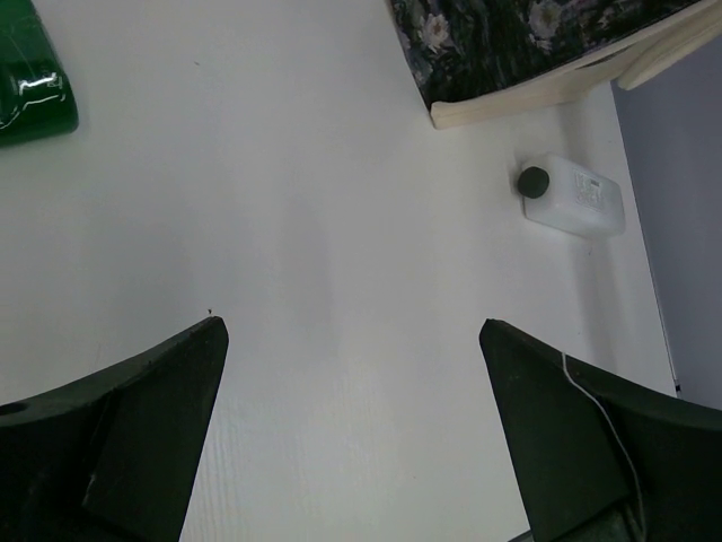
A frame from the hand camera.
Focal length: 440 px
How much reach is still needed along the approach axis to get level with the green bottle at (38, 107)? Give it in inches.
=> 5.5in
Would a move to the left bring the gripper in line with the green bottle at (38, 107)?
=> Yes
